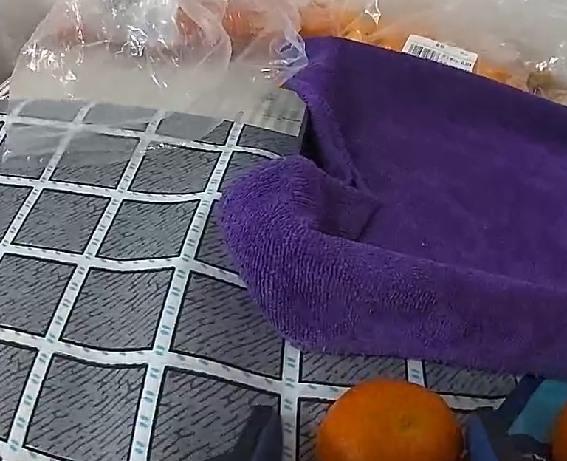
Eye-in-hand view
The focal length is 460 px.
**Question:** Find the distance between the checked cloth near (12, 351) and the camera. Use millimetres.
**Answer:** 132 millimetres.

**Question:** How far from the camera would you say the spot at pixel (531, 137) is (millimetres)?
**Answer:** 284 millimetres.

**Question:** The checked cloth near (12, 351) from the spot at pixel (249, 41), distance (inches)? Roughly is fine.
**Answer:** 9 inches.

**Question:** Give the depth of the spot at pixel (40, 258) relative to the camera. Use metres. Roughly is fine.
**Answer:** 0.16 metres.

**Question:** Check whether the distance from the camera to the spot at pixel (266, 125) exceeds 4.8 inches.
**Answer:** Yes.

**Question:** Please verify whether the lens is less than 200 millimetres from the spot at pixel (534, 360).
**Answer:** Yes.

